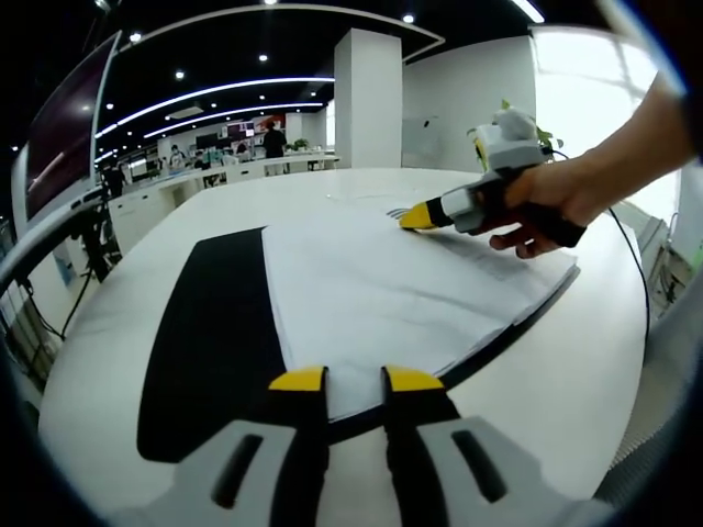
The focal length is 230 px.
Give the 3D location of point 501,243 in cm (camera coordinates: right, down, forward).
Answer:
(16.2, -2.2, 21.6)

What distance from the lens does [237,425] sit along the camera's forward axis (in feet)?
0.177

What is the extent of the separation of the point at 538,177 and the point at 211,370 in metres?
0.300

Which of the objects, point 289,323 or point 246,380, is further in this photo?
point 289,323

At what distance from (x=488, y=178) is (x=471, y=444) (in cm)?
21.5

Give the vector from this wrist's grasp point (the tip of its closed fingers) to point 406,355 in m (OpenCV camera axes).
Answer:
(0.028, -0.003, 0.014)

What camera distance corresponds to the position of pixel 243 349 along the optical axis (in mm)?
134

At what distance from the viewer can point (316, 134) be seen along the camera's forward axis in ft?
19.789

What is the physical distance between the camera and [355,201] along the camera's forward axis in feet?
1.534

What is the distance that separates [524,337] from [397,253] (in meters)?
0.151

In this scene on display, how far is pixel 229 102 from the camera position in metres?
4.514

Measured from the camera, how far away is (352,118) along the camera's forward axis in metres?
2.374

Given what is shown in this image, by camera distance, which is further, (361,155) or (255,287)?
(361,155)

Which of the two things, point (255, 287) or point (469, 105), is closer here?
point (255, 287)

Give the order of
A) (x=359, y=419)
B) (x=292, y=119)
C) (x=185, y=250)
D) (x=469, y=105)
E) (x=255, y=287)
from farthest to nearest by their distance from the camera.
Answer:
(x=292, y=119) > (x=469, y=105) > (x=185, y=250) > (x=255, y=287) > (x=359, y=419)

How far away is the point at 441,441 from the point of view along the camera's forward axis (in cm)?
5.1

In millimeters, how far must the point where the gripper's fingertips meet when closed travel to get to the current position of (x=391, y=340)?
33

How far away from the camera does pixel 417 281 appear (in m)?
0.193

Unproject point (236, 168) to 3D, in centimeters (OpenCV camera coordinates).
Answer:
(-115.1, -92.9, 192.5)

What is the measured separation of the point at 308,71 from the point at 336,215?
211.70 inches

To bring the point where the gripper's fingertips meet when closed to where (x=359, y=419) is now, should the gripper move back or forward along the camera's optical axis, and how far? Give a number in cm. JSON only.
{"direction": "back", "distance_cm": 1.9}

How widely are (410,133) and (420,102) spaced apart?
595 millimetres

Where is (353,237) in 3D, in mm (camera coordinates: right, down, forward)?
(-1, -31, 279)

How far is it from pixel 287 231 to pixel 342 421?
0.265 m

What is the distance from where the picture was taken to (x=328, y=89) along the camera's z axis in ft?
16.341

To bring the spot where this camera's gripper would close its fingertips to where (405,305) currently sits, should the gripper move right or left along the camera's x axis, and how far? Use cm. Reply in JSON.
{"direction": "right", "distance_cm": 3.5}

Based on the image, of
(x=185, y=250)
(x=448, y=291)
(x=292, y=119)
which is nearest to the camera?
(x=448, y=291)
